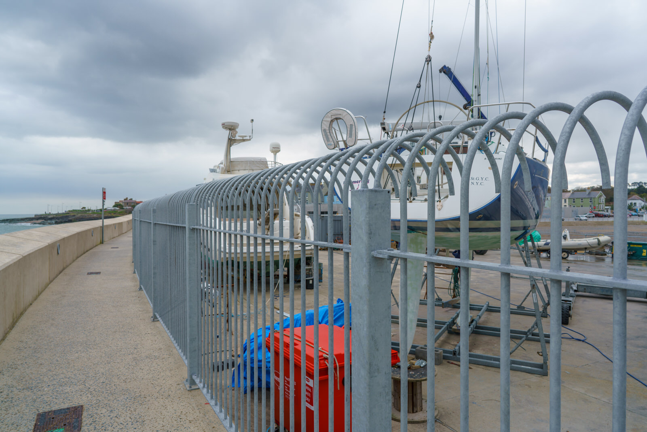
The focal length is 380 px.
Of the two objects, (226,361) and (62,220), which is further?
(62,220)

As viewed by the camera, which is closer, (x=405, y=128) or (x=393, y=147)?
(x=393, y=147)

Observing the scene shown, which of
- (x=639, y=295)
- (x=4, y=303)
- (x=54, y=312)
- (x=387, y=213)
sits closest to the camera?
(x=639, y=295)

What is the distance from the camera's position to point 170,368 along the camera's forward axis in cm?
525

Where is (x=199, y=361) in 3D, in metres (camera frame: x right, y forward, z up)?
(-1.49, 4.61, -1.74)

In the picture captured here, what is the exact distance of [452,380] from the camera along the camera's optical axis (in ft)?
17.1

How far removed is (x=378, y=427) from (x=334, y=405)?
1.56 metres

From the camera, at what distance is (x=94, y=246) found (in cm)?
2131

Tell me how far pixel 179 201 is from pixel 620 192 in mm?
5082

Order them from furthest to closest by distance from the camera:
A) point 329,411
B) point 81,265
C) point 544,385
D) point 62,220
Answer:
point 62,220
point 81,265
point 544,385
point 329,411

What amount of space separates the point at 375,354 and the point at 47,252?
11.4 meters

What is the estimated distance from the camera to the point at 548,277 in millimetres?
1176

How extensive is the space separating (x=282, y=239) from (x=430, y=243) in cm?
130

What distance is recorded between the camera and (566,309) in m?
7.81

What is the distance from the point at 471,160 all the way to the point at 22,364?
6401 mm

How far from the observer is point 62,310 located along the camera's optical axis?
7984mm

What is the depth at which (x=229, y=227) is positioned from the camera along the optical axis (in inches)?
143

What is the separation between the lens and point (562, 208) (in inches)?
45.1

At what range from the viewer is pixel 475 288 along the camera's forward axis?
39.2 ft

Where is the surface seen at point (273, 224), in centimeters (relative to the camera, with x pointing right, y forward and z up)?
(-35, 273, -6)

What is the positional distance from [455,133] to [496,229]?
4.83m

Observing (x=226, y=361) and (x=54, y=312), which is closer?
(x=226, y=361)

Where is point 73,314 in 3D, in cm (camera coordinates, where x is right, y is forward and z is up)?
(-500, 769, -197)
